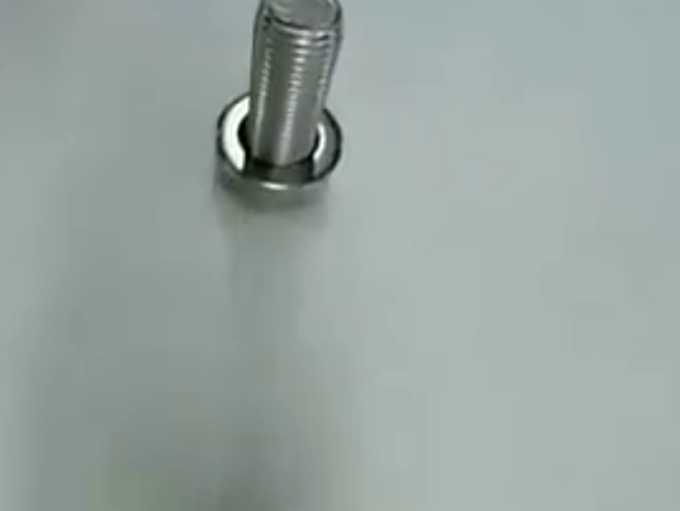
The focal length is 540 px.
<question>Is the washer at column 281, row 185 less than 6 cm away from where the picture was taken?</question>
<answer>no</answer>
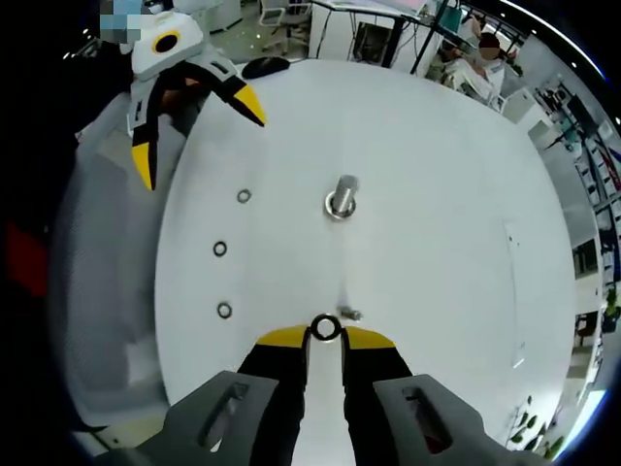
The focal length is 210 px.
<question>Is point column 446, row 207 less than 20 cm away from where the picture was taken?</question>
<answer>no</answer>
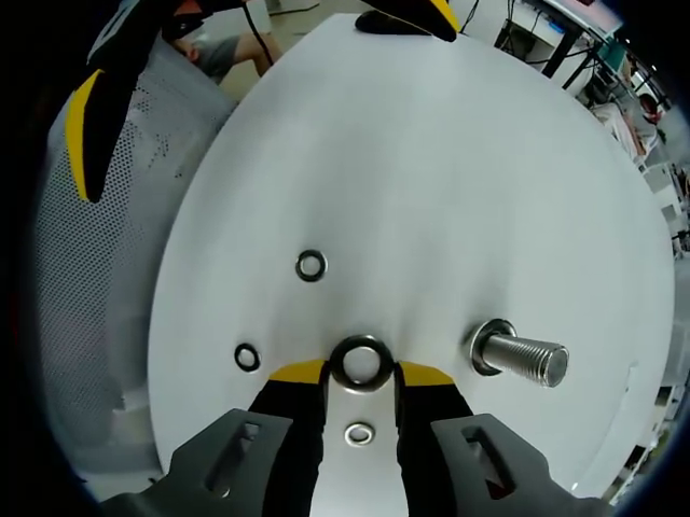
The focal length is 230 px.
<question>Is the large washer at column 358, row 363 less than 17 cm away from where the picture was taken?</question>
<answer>yes</answer>
